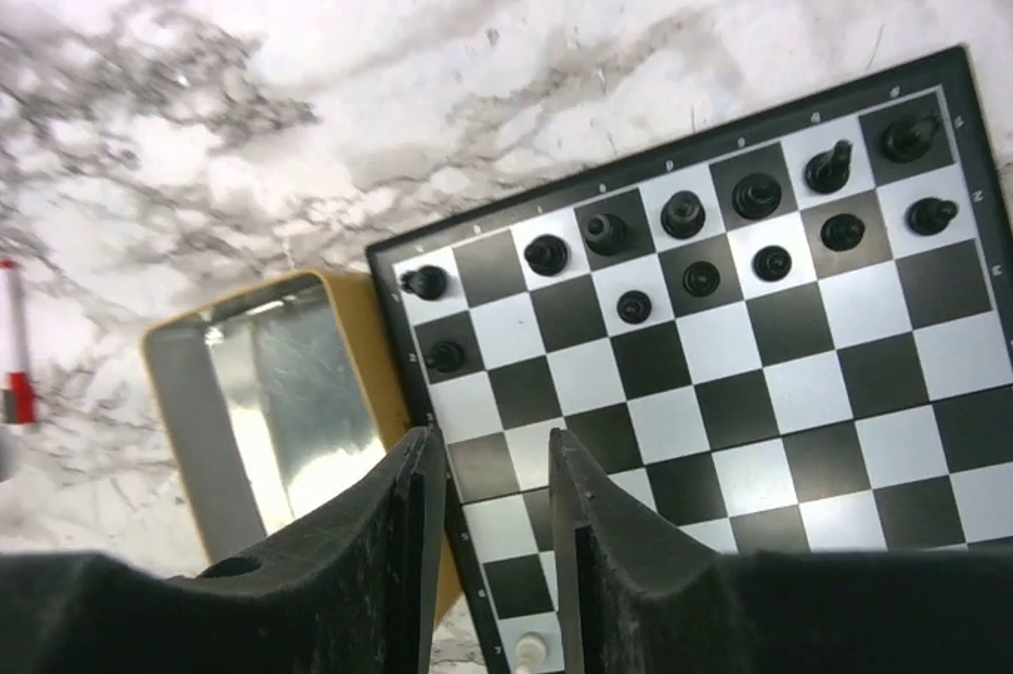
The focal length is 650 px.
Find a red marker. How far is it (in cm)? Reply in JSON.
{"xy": [17, 389], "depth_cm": 40.9}
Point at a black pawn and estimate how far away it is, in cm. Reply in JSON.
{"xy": [932, 214], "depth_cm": 26.3}
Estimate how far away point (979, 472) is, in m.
0.275
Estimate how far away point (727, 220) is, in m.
0.288
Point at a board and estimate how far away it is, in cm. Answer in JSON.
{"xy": [813, 407], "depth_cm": 28.8}
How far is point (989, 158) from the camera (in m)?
0.262
